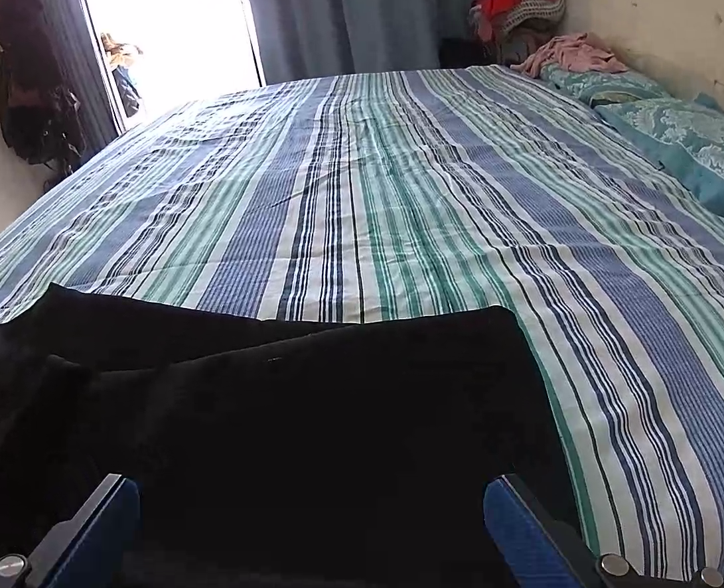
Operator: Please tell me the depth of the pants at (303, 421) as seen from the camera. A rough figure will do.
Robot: I'd estimate 0.20 m.
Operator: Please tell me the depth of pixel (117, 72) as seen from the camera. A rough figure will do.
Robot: I'd estimate 2.42 m.
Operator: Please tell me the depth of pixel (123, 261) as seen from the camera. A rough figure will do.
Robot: I'd estimate 0.40 m.
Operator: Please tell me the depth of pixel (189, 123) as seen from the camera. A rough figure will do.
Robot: I'd estimate 1.12 m.
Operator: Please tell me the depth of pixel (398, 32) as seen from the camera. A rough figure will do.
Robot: I'd estimate 1.94 m.
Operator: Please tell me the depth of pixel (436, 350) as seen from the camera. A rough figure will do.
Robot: I'd estimate 0.23 m.
